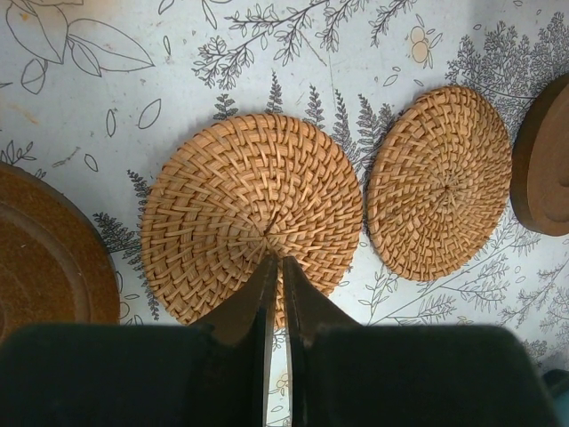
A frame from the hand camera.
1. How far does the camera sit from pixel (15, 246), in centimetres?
11 cm
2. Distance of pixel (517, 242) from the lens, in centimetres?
24 cm
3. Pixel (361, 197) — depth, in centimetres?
16 cm
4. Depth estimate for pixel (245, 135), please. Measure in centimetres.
13 cm
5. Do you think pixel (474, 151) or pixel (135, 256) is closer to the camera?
pixel (135, 256)
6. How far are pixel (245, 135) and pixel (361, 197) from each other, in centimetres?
6 cm
